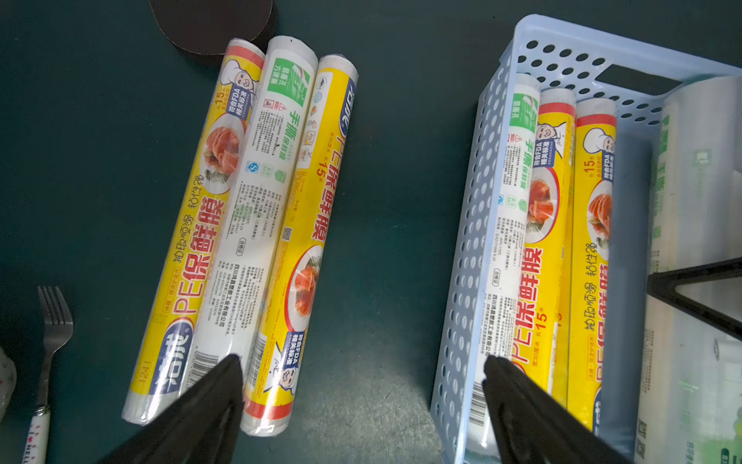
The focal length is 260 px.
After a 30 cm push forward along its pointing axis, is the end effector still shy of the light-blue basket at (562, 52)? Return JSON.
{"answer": false}

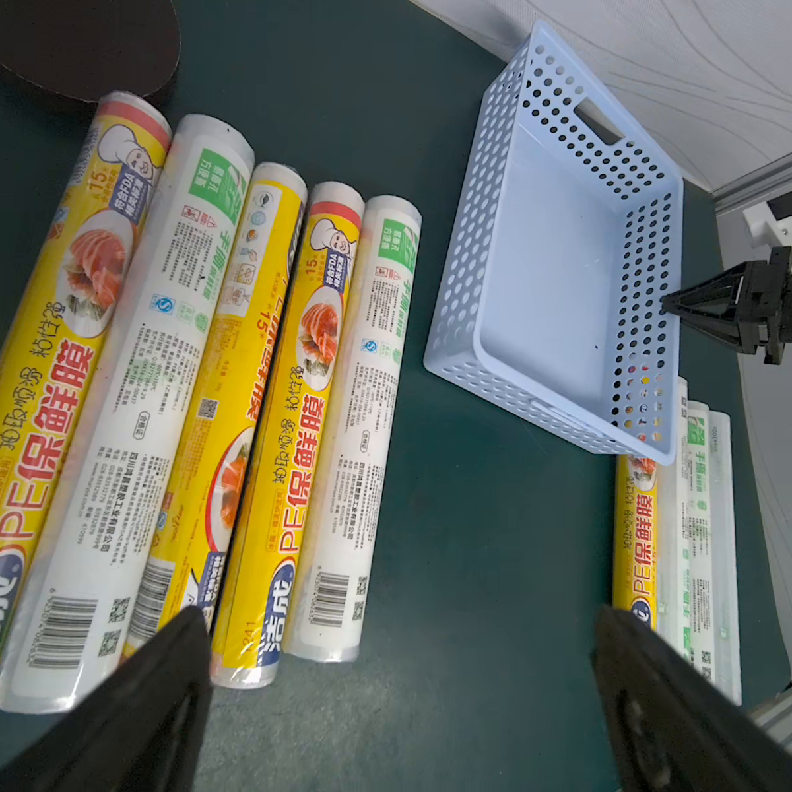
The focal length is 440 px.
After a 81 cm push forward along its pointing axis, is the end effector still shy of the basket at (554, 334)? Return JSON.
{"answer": false}

